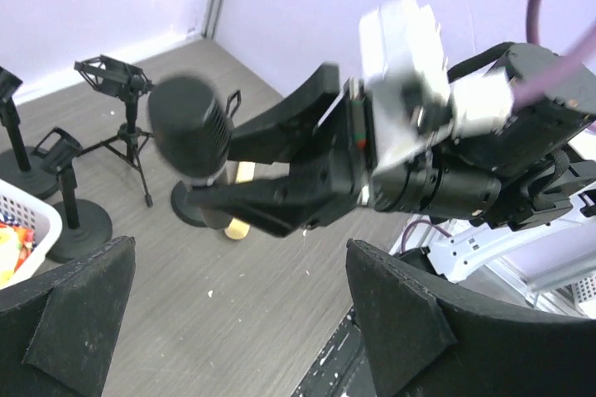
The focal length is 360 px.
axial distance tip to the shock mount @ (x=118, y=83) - 28.3 cm
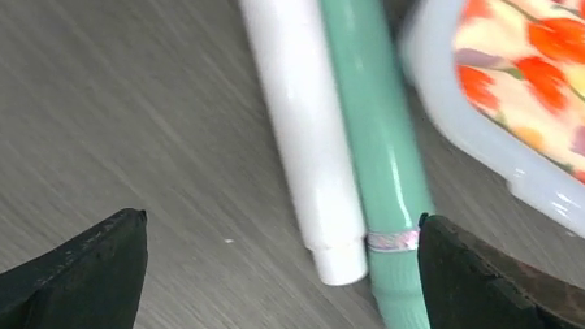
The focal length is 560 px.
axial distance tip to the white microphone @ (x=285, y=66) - 10.7 cm
